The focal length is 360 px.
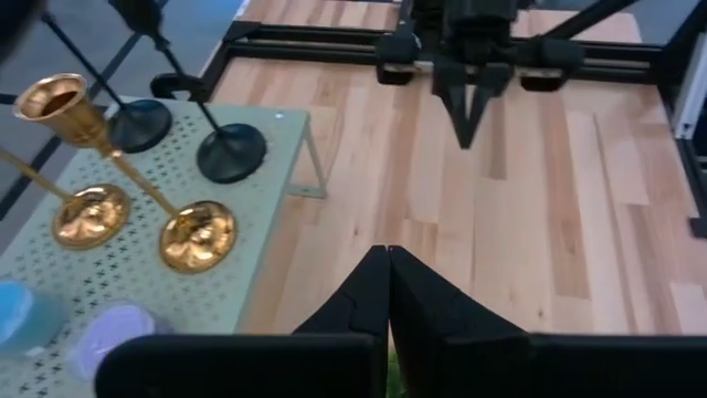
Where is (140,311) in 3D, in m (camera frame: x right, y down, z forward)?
(-0.149, 0.075, 0.246)

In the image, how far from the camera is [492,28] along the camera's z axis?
12.45 inches

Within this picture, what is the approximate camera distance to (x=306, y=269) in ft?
1.471

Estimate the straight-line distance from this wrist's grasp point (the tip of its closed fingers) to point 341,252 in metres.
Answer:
0.351

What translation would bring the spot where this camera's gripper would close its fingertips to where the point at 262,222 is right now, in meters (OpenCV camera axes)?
(-0.091, -0.002, 0.201)

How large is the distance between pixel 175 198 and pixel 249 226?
0.082 metres

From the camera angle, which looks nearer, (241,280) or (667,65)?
(241,280)

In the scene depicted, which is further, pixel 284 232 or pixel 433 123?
pixel 433 123

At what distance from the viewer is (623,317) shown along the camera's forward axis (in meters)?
0.390

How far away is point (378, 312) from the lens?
0.066 metres

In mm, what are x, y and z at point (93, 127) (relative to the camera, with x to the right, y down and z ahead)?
(-138, -40, 186)

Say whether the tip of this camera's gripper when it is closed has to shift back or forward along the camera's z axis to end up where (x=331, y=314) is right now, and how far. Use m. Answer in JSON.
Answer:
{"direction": "back", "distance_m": 0.045}

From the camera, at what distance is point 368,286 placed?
0.076 metres

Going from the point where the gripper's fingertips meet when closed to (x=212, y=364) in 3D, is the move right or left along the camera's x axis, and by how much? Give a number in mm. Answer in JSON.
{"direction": "left", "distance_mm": 24}

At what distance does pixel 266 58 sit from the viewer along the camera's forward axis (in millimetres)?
675

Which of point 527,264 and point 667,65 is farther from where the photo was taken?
point 667,65

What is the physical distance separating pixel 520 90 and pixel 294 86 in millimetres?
381

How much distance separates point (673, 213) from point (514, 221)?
0.656ft

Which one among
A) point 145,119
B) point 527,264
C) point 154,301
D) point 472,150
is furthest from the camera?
point 472,150

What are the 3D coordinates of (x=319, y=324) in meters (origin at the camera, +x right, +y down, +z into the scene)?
(-0.006, 0.021, 0.061)

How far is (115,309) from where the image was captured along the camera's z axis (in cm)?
24.6

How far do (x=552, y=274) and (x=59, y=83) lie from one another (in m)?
0.477

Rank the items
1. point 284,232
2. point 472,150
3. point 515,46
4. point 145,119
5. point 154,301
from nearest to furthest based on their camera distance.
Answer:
point 154,301 → point 515,46 → point 145,119 → point 284,232 → point 472,150

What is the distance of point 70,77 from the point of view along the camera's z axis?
18.3 centimetres

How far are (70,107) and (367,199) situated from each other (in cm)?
36.1

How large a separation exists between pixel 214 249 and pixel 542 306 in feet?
1.164

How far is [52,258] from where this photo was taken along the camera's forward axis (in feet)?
1.015
